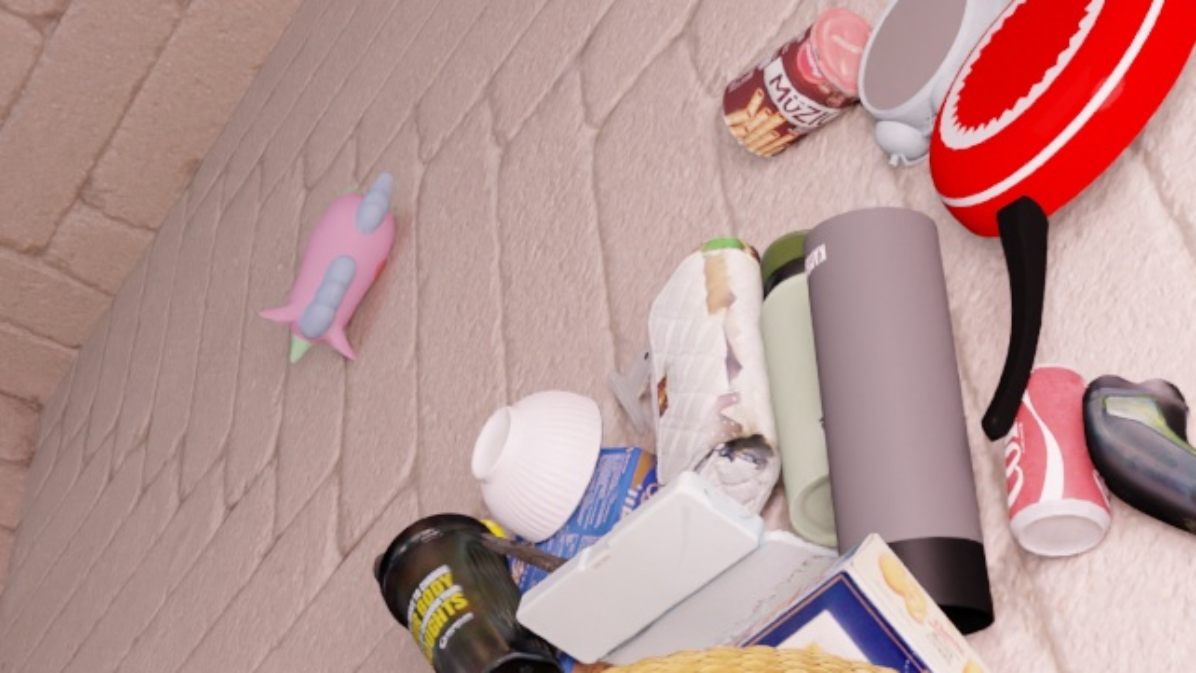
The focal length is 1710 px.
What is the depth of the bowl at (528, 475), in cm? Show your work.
Edges: (540, 391), (540, 542)
Physical size ≈ 11.4 cm
Size in the image = 542 − 391 = 151 px
Distance from the camera = focal length × physical size ÷ size in the image = 1710 × 11.4 ÷ 151 = 129.1 cm
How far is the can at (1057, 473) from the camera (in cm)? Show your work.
Edges: (1038, 366), (1074, 556)
Physical size ≈ 10.5 cm
Size in the image = √((1074 − 1038)² + (556 − 366)²) = 193 px
Distance from the camera = focal length × physical size ÷ size in the image = 1710 × 10.5 ÷ 193 = 93.0 cm
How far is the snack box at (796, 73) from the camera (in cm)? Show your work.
Edges: (730, 133), (870, 26)
Physical size ≈ 13.5 cm
Size in the image = √((870 − 730)² + (133 − 26)²) = 176 px
Distance from the camera = focal length × physical size ÷ size in the image = 1710 × 13.5 ÷ 176 = 131.2 cm
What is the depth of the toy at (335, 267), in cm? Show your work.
Edges: (391, 176), (289, 363)
Physical size ≈ 25.3 cm
Size in the image = √((391 − 289)² + (363 − 176)²) = 213 px
Distance from the camera = focal length × physical size ÷ size in the image = 1710 × 25.3 ÷ 213 = 203.1 cm
